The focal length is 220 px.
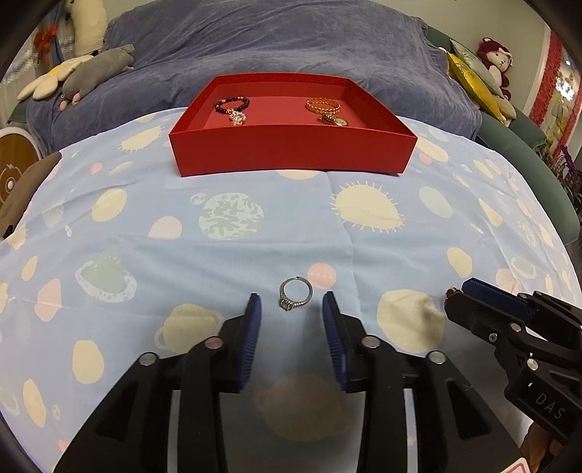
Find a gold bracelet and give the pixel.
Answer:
(324, 106)

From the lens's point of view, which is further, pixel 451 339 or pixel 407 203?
pixel 407 203

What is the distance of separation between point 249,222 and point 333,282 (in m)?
0.08

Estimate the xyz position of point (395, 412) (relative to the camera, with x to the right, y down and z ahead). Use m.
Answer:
(0.028, 0.046, 0.044)

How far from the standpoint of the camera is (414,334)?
127 mm

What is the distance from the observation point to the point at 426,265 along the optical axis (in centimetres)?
16.1

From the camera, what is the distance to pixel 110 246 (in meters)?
0.14

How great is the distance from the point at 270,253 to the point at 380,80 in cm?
87.2

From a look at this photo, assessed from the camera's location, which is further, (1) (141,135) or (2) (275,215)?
(1) (141,135)

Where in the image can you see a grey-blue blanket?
(276, 44)

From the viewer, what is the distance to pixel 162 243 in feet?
0.49

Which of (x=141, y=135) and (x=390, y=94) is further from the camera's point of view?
(x=390, y=94)

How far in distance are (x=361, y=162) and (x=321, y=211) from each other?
7.7 cm

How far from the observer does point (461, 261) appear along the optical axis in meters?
0.17

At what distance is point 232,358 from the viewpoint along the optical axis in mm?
72

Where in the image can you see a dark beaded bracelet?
(232, 106)

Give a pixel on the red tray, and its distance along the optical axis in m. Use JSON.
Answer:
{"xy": [291, 152], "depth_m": 0.195}

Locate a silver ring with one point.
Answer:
(295,293)

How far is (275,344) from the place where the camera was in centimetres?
12.0

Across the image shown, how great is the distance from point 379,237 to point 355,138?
0.09 meters

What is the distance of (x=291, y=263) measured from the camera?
0.500ft

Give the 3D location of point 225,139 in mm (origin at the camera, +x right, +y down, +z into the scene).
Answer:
(-57, -91, 174)
